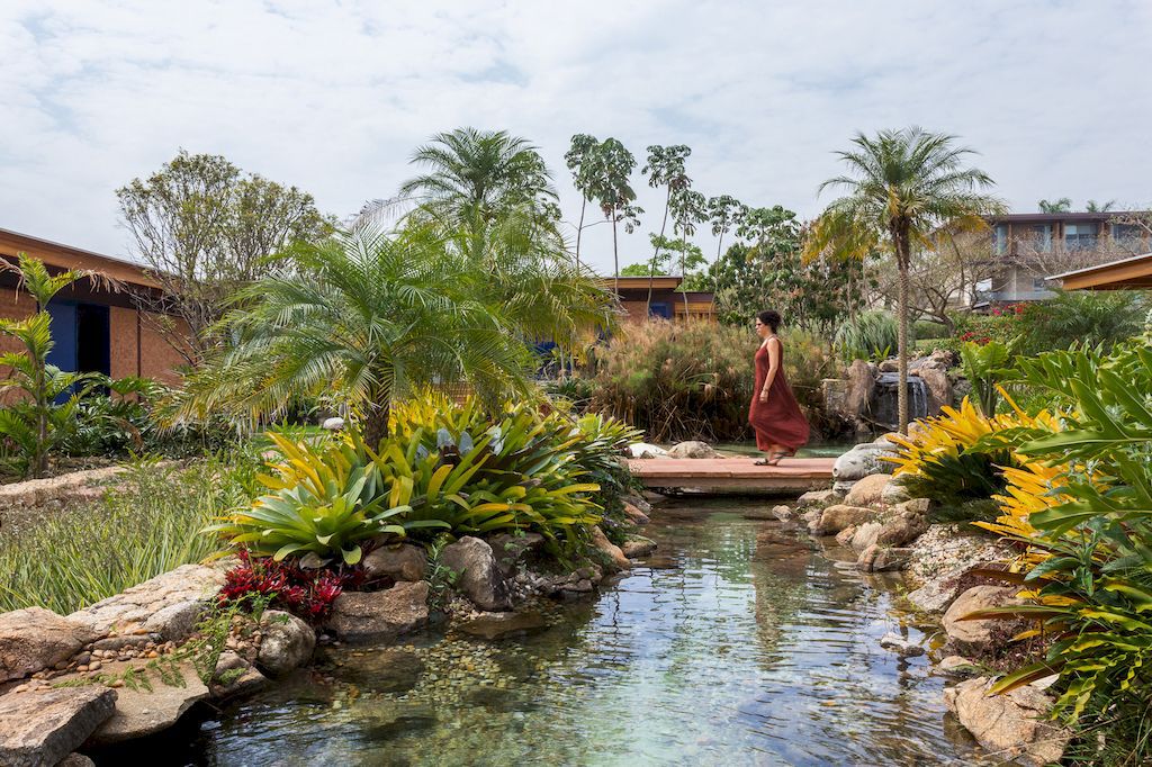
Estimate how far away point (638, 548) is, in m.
8.54
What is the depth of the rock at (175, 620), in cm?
458.2
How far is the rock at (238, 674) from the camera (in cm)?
455.9
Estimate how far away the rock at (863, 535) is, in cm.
821.9
